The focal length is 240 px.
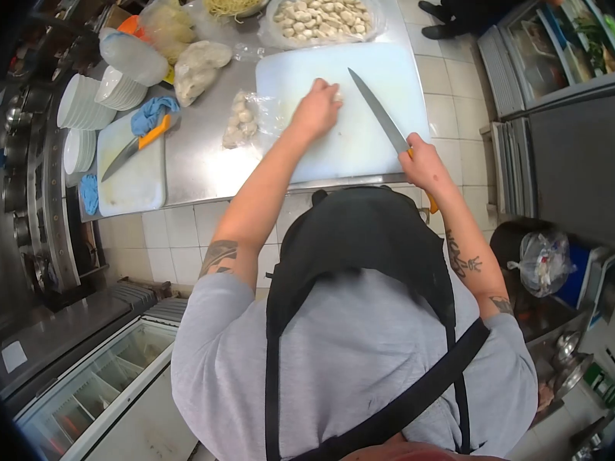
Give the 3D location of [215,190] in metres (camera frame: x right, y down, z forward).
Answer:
(-0.242, -0.105, 0.584)

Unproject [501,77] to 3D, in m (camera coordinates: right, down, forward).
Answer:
(1.035, -0.831, 0.735)

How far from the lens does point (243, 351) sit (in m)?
0.181

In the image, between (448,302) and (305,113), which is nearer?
(448,302)

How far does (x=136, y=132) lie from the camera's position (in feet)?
1.687

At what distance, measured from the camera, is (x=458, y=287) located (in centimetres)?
22.1

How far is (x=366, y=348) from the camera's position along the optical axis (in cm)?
17.1

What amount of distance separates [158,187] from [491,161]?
5.196ft

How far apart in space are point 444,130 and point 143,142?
4.894ft

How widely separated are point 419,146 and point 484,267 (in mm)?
248

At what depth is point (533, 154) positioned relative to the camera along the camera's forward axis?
66.7 cm

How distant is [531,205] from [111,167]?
176.5 cm

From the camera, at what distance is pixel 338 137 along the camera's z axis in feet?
1.602

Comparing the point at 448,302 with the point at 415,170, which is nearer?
the point at 448,302

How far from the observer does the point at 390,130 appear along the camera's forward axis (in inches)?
17.62

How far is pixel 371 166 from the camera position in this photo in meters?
0.492

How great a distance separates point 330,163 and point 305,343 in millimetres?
405

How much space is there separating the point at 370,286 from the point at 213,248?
0.222m

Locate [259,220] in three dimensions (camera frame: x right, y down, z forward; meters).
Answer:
(-0.076, -0.016, 0.366)

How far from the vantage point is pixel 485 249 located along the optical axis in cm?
32.4
